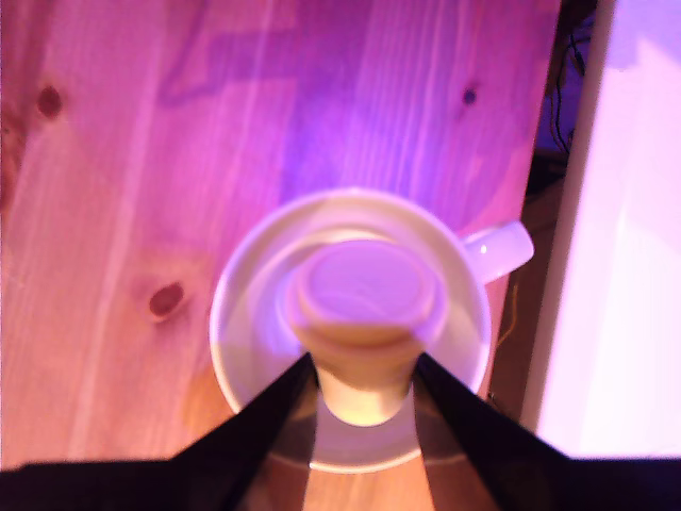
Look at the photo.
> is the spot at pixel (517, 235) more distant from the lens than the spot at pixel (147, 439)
no
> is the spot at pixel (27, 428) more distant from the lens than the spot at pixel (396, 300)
yes
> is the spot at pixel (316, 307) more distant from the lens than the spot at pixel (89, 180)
no
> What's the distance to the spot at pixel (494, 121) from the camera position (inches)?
9 inches
